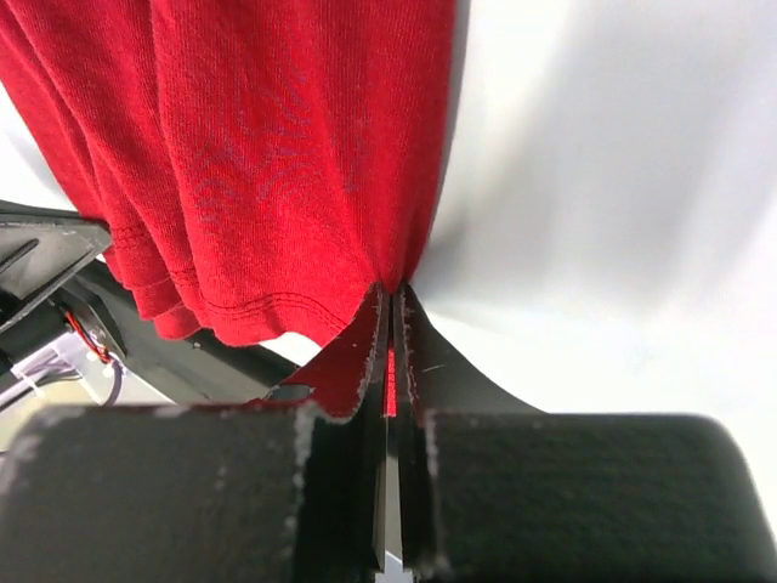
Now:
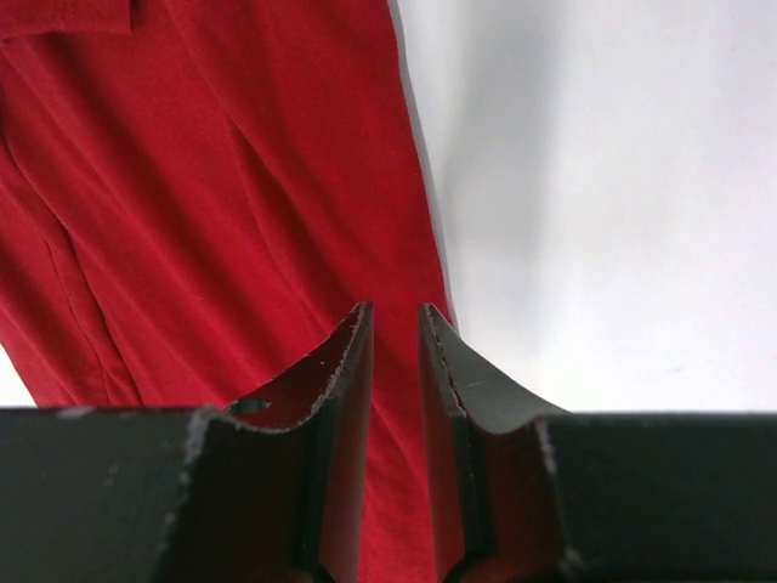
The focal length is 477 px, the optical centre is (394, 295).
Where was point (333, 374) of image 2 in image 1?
on the gripper
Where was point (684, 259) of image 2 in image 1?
out of view
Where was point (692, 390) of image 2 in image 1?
out of view
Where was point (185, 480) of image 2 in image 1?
on the gripper
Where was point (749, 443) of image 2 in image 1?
on the gripper
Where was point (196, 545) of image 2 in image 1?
on the gripper
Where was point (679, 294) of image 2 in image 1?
out of view
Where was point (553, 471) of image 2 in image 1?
on the gripper
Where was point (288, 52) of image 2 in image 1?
out of view
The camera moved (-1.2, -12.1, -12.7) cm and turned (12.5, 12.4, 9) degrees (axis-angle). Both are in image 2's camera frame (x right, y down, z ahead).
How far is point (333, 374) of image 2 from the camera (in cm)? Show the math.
Same point in image 1: it moves with the camera, so can't triangulate
Depth ≈ 9.6 cm
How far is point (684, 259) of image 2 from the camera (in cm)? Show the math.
Same point in image 1: out of view, so can't triangulate
Depth ≈ 15.0 cm
